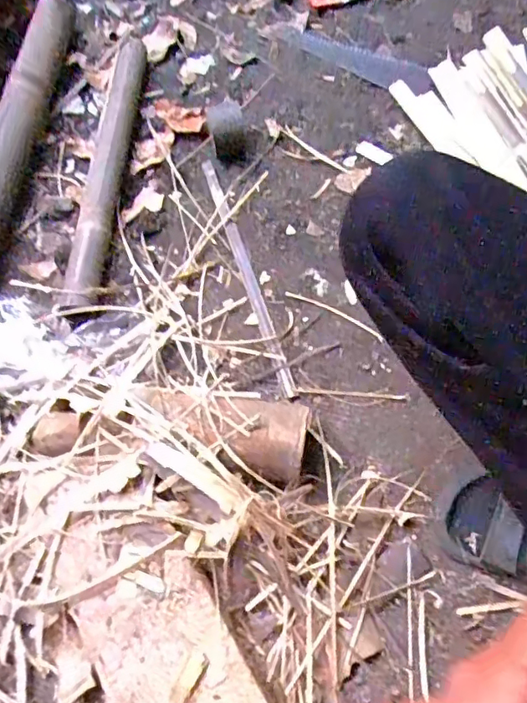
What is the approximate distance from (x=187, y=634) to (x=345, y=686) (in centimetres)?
16.0

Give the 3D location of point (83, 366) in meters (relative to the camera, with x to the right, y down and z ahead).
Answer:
(-0.213, 0.018, 0.663)

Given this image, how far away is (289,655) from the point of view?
542 millimetres

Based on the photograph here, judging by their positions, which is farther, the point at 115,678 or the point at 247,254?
the point at 247,254

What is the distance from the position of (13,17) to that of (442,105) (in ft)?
2.560

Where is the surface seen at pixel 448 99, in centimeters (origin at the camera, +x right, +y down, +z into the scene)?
(27.3, -37.2, 82.7)

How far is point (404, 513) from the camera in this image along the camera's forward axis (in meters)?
0.590

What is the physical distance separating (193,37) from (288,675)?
37.45 inches

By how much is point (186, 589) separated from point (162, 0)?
96.1cm

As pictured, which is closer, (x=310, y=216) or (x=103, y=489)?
(x=103, y=489)

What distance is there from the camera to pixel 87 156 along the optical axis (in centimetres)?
84.5

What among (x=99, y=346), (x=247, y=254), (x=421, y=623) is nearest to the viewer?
(x=421, y=623)

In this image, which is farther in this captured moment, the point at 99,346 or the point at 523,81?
the point at 523,81

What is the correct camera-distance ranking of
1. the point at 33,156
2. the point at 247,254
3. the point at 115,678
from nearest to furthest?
the point at 115,678 → the point at 247,254 → the point at 33,156

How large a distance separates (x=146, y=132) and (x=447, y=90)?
0.455m

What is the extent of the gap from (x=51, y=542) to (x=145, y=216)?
453 mm

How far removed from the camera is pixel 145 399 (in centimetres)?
59.8

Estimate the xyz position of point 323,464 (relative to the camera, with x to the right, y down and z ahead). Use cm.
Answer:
(6.5, 12.3, 61.3)

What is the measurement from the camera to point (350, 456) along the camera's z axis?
62.5 centimetres

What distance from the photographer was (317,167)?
2.705ft

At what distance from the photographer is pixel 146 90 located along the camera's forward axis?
0.902 m

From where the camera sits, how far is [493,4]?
928 millimetres

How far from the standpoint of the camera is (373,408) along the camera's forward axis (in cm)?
64.4
